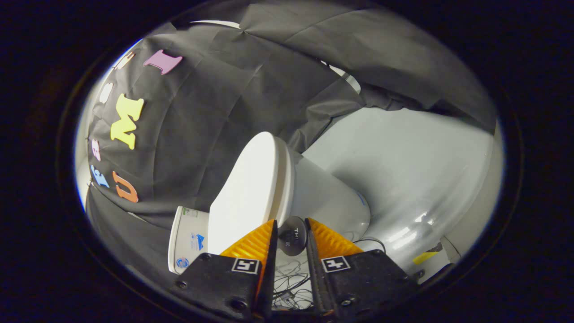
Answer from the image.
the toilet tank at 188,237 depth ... 14.4 in.
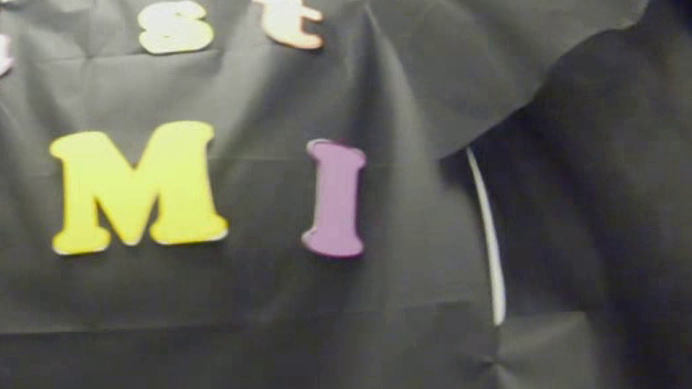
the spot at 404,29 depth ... 44.7 in.
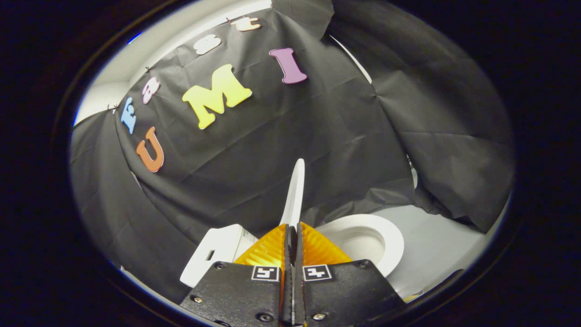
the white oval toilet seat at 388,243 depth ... 12.2 in.
